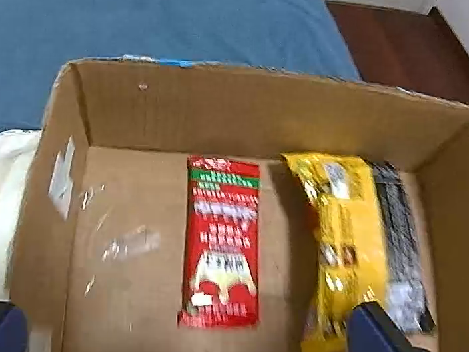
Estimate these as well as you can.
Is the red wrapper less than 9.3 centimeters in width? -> Yes.
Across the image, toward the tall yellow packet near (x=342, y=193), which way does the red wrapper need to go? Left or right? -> right
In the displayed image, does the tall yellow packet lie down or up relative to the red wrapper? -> up
